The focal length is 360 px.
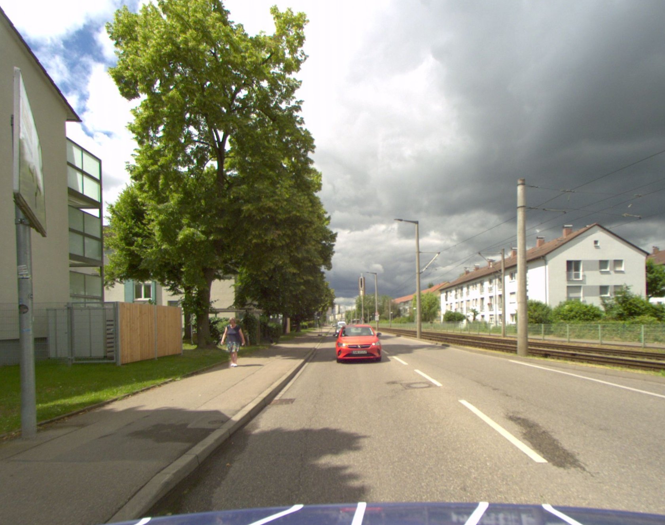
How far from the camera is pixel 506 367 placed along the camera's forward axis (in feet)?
35.8

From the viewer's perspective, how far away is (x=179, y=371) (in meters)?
10.9

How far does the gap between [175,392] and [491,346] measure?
18132 mm

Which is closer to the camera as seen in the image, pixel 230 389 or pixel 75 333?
pixel 230 389

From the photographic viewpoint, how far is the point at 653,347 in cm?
1524

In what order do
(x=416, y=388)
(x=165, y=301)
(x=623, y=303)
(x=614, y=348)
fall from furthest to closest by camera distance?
(x=165, y=301), (x=623, y=303), (x=614, y=348), (x=416, y=388)

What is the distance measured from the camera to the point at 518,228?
13.5m

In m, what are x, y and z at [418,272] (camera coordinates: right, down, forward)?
(7.06, 0.84, 28.78)

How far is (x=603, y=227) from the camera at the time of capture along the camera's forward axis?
122ft

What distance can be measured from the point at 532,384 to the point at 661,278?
5908 cm

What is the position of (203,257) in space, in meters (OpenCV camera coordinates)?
(-5.44, -0.11, 16.29)

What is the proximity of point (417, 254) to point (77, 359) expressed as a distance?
75.8ft

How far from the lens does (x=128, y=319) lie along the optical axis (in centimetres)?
1167

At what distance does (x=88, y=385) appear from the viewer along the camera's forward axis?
860 centimetres

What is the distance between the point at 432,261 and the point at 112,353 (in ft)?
76.8

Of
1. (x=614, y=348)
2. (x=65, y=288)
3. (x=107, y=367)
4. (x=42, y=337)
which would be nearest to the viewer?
(x=107, y=367)

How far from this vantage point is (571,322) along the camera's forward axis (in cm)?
2424

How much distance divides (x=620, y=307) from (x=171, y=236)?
28.8 m

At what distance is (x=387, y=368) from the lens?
38.7ft

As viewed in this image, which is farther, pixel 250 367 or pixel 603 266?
pixel 603 266

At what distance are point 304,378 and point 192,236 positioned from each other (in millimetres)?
8140

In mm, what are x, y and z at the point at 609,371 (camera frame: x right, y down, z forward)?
(7590, 2927, 8855)

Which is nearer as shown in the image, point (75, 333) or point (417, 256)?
point (75, 333)
